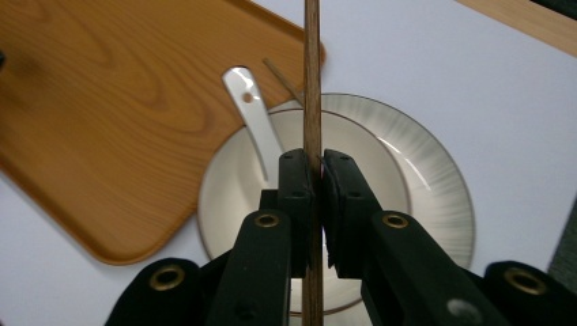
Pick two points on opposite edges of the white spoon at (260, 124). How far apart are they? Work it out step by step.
Actual size ≈ 1.4 cm
Endpoints: (248, 129), (269, 121)
Apparent size = √((269 - 248)² + (129 - 121)²) = 22 px
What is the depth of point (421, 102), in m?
0.28
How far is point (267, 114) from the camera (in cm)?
17.5
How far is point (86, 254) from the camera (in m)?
0.21
